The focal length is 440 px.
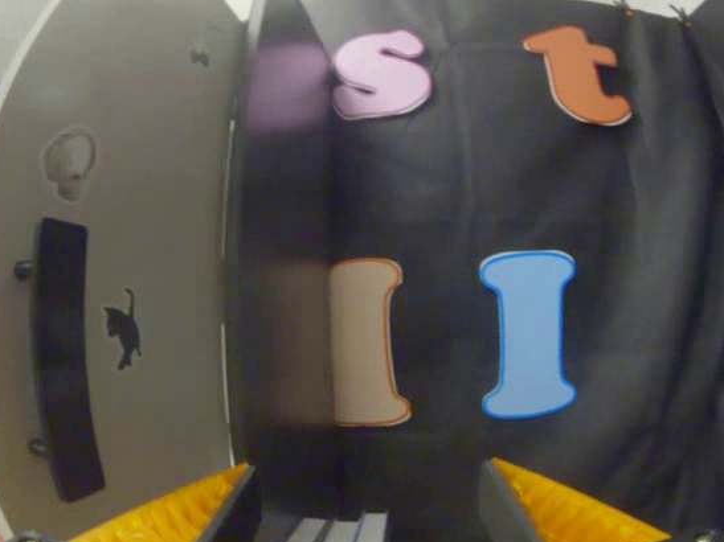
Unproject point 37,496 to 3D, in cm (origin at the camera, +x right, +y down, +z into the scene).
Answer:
(-17.3, 13.0, 14.1)

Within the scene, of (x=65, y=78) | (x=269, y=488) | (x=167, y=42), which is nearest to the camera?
(x=65, y=78)

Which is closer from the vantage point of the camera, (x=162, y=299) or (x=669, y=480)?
(x=162, y=299)

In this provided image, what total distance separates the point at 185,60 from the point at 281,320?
0.325 m

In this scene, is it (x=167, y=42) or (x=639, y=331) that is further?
(x=639, y=331)

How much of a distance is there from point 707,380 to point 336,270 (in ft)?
2.347

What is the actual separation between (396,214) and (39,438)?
23.96 inches

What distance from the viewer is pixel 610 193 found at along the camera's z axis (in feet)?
2.017

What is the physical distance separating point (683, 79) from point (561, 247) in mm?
523

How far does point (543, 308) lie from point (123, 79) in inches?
25.29

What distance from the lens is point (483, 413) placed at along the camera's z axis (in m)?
0.637

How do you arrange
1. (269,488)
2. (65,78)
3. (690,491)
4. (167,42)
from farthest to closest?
(690,491), (269,488), (167,42), (65,78)

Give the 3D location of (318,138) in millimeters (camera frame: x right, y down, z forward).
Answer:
(-69, -241, 641)

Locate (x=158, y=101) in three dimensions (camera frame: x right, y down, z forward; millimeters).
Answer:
(-160, -155, 282)

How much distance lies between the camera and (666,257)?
58.2cm

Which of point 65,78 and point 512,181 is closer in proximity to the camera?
point 65,78

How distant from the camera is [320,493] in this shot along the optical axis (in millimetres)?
552

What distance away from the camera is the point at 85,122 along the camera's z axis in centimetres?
20.9

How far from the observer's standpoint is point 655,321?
582mm

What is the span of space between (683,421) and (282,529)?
69.9cm

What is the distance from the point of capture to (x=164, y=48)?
279 mm

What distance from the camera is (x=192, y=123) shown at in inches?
12.96

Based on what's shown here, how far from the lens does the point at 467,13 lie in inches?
27.10
